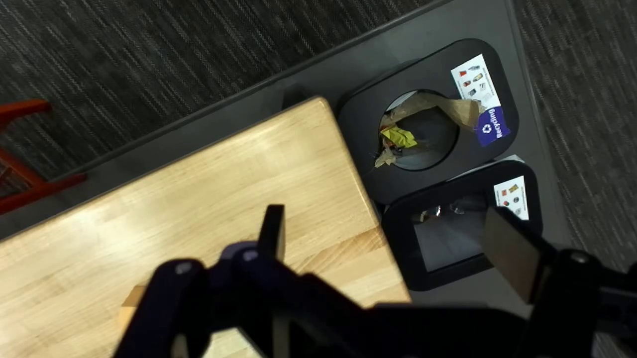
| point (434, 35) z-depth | 55.7 inches |
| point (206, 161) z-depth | 15.6 inches |
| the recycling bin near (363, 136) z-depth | 36.1 inches |
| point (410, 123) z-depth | 42.9 inches |
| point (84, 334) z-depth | 16.6 inches |
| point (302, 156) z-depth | 15.8 inches |
